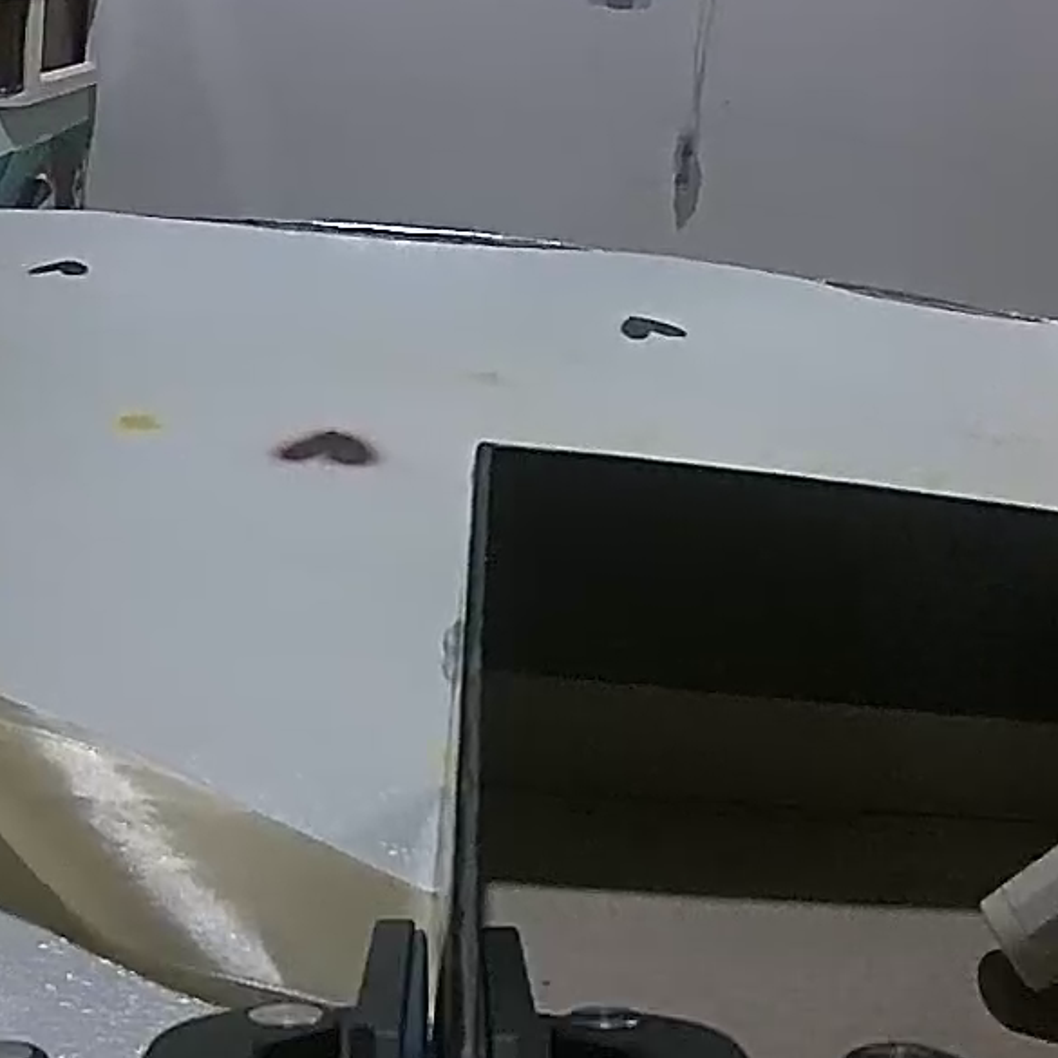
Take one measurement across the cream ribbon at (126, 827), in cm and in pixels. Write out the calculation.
Real size ≈ 2.9 cm
Edge pixels: (79, 925), (157, 766)
Apparent size = sqrt((157 - 79)^2 + (925 - 766)^2) = 177 px
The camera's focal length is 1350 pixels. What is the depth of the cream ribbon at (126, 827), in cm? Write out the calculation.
Depth = focal length * real size / apparent size = 1350 * 2.9 / 177 = 22.1 cm
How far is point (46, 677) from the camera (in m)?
0.28
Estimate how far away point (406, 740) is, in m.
0.27
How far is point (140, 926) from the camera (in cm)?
20.7
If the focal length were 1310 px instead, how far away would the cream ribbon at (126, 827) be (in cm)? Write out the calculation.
Depth = focal length * real size / apparent size = 1310 * 2.9 / 177 = 21.5 cm
